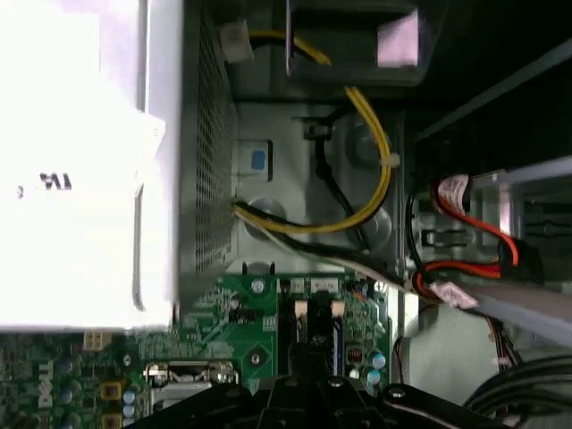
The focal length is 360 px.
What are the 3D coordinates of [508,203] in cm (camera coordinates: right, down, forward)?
(14.5, -1.0, 22.7)

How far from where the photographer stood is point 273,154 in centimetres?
22.6

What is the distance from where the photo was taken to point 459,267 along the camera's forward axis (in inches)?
6.68

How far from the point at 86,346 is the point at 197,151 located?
0.16m

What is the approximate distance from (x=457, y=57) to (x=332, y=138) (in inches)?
3.51

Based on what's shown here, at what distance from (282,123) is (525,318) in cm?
16.6

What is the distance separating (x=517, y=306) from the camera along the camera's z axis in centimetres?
12.2

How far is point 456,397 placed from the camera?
235 mm

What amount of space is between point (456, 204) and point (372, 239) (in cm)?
7.3

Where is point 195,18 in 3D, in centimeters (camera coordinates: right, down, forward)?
(-2.1, -4.8, 8.3)

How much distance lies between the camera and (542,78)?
4.70 inches

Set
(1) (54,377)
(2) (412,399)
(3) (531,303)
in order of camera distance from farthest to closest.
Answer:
1. (1) (54,377)
2. (3) (531,303)
3. (2) (412,399)

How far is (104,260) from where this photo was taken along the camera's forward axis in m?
0.07

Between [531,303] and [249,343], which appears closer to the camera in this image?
[531,303]

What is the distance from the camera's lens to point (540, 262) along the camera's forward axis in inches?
5.60

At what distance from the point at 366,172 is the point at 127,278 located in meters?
0.18

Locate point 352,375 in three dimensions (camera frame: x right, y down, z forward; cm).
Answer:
(3.9, 9.0, 20.3)

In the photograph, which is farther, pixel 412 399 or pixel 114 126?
pixel 412 399

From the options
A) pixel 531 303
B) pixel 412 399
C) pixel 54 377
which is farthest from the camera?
pixel 54 377

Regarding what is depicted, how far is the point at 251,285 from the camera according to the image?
0.21 meters

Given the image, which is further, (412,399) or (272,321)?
(272,321)

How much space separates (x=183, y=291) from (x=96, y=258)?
0.061 feet

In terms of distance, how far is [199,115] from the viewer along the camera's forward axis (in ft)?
0.30
